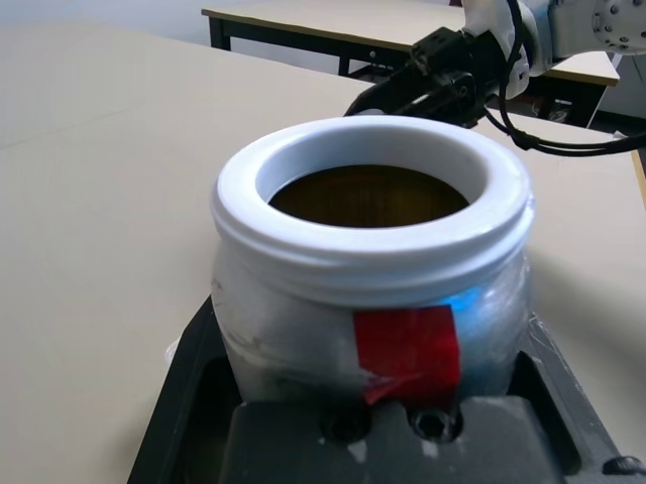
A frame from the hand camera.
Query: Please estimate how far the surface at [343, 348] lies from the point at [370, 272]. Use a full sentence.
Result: The direct distance between the surface at [343, 348] and the point at [370, 272] works out to 1.5 cm.
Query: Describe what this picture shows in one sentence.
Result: A silvery cylindrical container with a thick white rim and a piece of red tape sits close to the camera at a black gripper, above a beige table, with part of a robot arm and another table in the background.
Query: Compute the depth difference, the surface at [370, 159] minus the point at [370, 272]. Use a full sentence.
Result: Along the optical axis, the surface at [370, 159] is offset behind the point at [370, 272] by 3.5 cm.
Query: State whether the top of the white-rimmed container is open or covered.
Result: The top of the container is open.
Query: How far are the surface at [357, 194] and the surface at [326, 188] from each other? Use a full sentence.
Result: The Euclidean distance from the surface at [357, 194] to the surface at [326, 188] measures 0.8 cm.
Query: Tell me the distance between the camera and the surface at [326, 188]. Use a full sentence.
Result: From the lens, the surface at [326, 188] is about 9.3 cm away.
